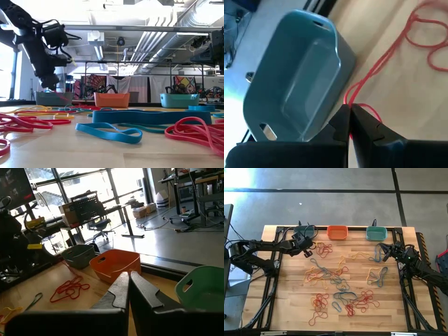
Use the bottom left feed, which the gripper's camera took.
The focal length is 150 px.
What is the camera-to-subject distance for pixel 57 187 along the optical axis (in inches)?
139.94

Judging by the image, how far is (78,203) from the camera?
2.336m

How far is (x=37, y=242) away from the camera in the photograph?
0.488 meters

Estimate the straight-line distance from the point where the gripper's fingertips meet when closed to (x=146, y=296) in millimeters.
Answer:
41

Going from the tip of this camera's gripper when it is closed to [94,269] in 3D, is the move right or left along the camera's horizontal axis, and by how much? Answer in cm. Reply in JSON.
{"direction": "left", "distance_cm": 6.9}

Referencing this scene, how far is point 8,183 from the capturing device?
43.67 inches

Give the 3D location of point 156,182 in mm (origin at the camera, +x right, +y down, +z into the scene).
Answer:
(1419, -2228, 4797)

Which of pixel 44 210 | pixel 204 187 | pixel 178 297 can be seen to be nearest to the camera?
pixel 178 297

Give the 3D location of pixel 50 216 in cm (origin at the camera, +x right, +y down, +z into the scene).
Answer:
(-139.0, -79.9, 345.3)

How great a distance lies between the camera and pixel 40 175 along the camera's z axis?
332.7cm

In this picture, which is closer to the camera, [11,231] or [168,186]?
[11,231]

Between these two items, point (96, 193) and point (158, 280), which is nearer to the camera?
point (158, 280)

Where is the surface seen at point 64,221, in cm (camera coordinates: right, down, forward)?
(-74.7, -48.5, 238.1)

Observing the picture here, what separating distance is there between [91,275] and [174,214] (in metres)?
4.040

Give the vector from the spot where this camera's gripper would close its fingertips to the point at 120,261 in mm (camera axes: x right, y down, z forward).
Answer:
(15, 13, 395)

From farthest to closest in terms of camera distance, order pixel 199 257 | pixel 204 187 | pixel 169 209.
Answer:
1. pixel 169 209
2. pixel 204 187
3. pixel 199 257

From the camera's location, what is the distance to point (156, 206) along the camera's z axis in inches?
200.56

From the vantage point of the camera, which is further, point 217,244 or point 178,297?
point 217,244

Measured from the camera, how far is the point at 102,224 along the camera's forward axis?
11.519 feet

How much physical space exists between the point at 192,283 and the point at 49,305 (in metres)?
0.377

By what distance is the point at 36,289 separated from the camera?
0.558m

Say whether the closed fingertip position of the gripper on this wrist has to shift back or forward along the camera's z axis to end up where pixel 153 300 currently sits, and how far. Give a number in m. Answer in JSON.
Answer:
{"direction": "back", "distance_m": 0.046}

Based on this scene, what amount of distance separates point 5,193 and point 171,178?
112.01 inches

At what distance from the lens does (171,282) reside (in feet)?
1.175

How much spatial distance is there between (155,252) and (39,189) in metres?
2.836

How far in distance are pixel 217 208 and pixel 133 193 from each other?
2.749 metres

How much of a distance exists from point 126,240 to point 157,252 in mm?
1126
